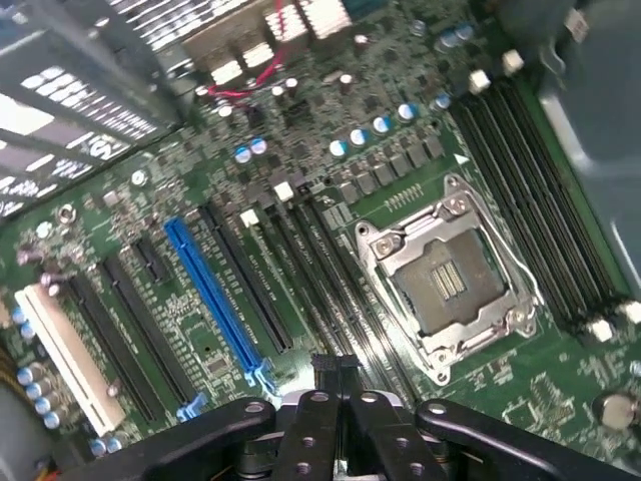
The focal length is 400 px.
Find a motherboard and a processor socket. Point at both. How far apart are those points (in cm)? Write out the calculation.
Motherboard: pixel (382, 207), depth ≈ 21.7 cm
Processor socket: pixel (444, 270), depth ≈ 21.7 cm
Difference in the image plane ≈ 4.8 cm
Depth difference = 21.7 - 21.7 = 0.0 cm
Total distance = √(difference in the image plane² + depth difference²) = √(4.8² + 0.0²) = 4.8 cm
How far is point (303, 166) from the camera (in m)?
0.214
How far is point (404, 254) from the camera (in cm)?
21.0
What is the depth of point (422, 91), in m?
0.214
